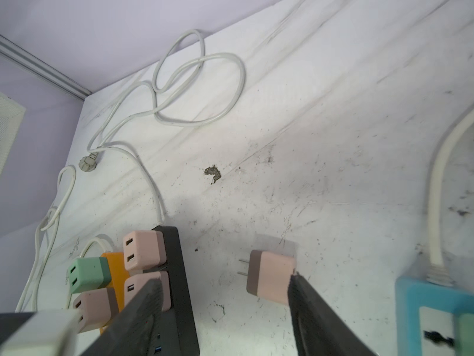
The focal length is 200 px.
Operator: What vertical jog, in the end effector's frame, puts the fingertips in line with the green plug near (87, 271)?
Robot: Down: 161 millimeters.
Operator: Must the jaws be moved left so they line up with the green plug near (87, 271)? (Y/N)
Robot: Y
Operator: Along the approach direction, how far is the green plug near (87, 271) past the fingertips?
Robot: Roughly 138 millimeters.
